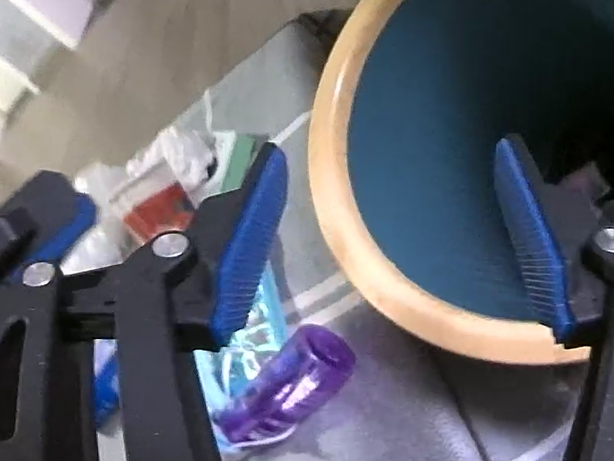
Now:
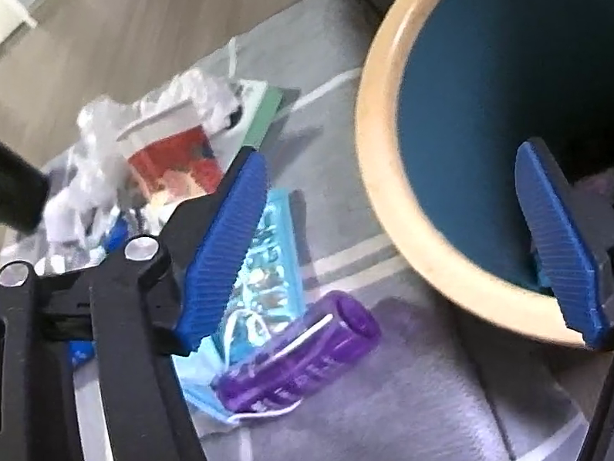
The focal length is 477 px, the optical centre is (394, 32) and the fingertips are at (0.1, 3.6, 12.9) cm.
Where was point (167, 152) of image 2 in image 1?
[154, 210]
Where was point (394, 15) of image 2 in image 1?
[337, 54]
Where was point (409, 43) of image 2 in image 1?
[354, 79]
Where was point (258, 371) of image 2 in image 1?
[250, 404]
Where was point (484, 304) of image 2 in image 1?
[437, 332]
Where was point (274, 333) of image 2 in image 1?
[263, 365]
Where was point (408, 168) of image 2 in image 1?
[361, 203]
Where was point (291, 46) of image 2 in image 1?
[258, 92]
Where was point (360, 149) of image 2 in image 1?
[314, 192]
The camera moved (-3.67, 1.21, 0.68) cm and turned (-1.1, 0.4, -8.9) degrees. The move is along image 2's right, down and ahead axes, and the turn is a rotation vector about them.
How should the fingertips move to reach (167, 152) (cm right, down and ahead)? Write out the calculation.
In image 1: (154, 210)
Lens distortion: too large to triangulate
Depth: about 27.0 cm
Right of the camera: about -14.3 cm
Down from the camera: about 7.6 cm
From the fingertips = (right, down, depth) - fingertips = (-14.3, 7.6, 27.0) - (0.1, 3.6, 12.9) = (-14.4, 4.0, 14.1) cm
Between the fingers? no
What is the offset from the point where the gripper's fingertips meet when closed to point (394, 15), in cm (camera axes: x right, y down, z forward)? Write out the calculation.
In image 1: (337, 54)
Lens distortion: small
Corrected for the turn = (337, 54) rotated by (1.1, -0.4, 8.9) degrees = (332, 36)
Disparity in x = 332 - 394 = -62 px
Pixels from centre = 332 - 394 = -62 px
Depth = (focal length * move right - pixels from centre * move ahead) / disparity = (477 * (-3.67) - (-62) * 0.68) / (-62) = (-1750.59 - (-42.16)) / (-62) = -1708.43 / (-62) = 27.6 cm
Right of the camera = (x - centre x) * depth / focal length = (394 - 394) * 27.6 / 477 = 0.0 cm
Down from the camera = (y - centre y) * depth / focal length = (15 - 32) * 27.6 / 477 = -1.0 cm
From the fingertips = (right, down, depth) - fingertips = (0.0, -1.0, 27.6) - (0.1, 3.6, 12.9) = (-0.1, -4.6, 14.7) cm
Between the fingers? no
